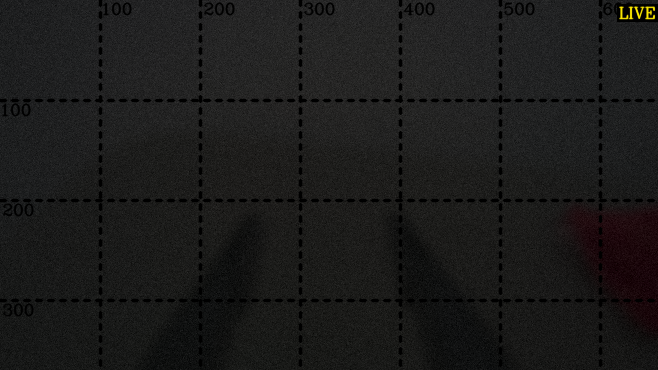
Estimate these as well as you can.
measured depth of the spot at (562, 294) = 228mm.
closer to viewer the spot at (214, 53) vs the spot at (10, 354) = The spot at (10, 354).
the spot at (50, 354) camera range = 179mm.
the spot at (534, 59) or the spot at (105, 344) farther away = The spot at (534, 59).
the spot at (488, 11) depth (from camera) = 506mm.
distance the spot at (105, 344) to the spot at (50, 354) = 30mm.
